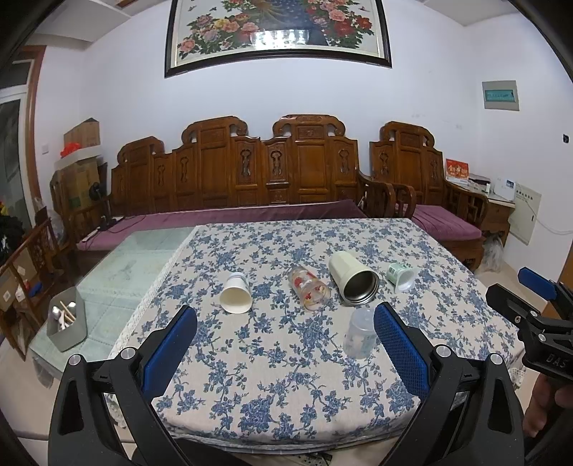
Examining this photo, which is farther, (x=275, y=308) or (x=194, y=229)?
(x=194, y=229)

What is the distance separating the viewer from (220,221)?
50.52 inches

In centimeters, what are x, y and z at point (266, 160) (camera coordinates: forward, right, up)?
(149.0, -14.1, 59.5)

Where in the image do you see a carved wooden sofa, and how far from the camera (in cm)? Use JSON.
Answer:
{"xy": [251, 186], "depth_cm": 153.0}

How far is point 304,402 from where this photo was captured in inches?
10.85

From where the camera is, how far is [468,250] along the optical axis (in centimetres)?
106.0

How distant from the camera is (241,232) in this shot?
0.850 meters

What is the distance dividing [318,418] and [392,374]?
0.150 meters

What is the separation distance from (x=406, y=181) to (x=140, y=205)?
86.18 inches

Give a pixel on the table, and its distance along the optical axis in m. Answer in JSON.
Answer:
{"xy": [272, 391], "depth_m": 0.294}

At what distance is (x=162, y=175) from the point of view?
150.4 cm

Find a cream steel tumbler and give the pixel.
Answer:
(353, 277)

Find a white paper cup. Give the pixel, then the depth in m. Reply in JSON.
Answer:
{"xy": [235, 293], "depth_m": 0.445}

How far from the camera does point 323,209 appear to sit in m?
1.396

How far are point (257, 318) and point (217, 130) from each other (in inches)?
57.47

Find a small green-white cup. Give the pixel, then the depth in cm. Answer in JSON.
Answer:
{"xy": [400, 276], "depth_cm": 48.3}

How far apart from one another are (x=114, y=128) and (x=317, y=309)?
2.225 meters

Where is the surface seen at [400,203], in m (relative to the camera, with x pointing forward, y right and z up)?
(1.097, 0.638, 0.226)

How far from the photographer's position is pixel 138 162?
146.5 centimetres

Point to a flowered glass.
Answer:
(309, 289)

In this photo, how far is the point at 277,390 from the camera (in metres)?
0.295

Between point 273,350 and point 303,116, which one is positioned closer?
point 273,350

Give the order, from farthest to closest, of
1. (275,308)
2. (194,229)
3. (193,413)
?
(194,229), (275,308), (193,413)
